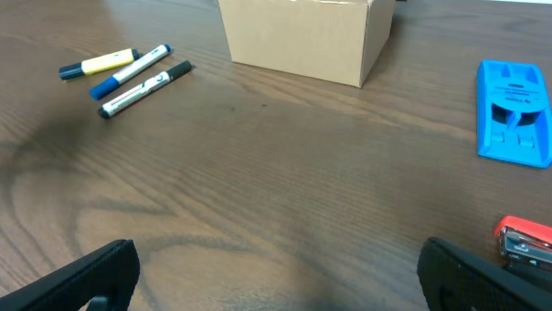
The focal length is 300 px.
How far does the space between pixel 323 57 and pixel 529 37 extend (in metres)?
0.288

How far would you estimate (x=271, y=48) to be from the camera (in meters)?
0.376

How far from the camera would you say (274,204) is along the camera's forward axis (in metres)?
0.262

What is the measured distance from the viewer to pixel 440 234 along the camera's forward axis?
0.227m

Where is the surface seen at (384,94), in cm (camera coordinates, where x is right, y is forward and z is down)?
(12.7, 34.5, -7.1)

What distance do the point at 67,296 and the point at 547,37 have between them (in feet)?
1.799

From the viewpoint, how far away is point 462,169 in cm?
26.4

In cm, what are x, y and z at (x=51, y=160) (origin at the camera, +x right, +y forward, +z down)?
(-25.4, 33.3, 0.6)

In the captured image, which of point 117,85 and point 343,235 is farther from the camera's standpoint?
point 117,85

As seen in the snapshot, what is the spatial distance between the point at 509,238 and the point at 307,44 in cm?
26.7

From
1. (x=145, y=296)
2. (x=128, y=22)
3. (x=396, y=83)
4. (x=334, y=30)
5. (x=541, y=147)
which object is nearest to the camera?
(x=145, y=296)

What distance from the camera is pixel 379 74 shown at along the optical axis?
37.2cm

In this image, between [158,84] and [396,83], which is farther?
[158,84]

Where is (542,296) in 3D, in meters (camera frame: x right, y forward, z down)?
(0.056, 0.062, 0.030)

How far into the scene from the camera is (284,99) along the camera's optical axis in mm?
359

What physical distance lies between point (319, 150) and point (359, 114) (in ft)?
0.227

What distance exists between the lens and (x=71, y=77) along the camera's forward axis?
1.450 feet

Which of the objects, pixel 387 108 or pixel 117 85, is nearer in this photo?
pixel 387 108

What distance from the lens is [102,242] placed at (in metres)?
0.255

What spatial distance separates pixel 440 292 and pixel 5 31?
34.29 inches

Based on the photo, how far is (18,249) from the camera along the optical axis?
0.852ft

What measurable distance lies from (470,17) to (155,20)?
0.546 metres

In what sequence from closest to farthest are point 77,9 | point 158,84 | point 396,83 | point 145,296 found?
point 145,296
point 396,83
point 158,84
point 77,9
